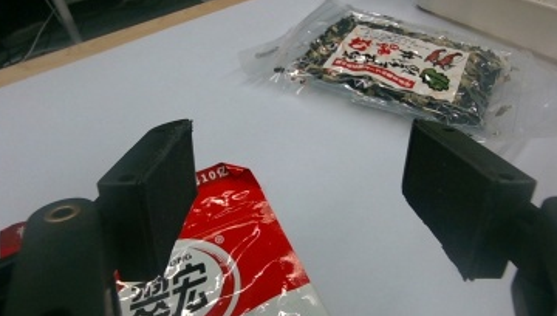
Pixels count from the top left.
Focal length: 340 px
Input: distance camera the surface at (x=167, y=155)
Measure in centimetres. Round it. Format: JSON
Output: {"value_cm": 9}
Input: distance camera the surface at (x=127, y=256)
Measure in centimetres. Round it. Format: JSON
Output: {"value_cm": 8}
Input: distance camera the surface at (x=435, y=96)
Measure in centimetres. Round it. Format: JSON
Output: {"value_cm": 28}
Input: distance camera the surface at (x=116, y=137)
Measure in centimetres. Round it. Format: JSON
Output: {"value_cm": 28}
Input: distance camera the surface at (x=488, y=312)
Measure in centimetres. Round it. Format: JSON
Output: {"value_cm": 18}
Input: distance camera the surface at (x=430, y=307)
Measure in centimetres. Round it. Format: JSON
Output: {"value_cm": 18}
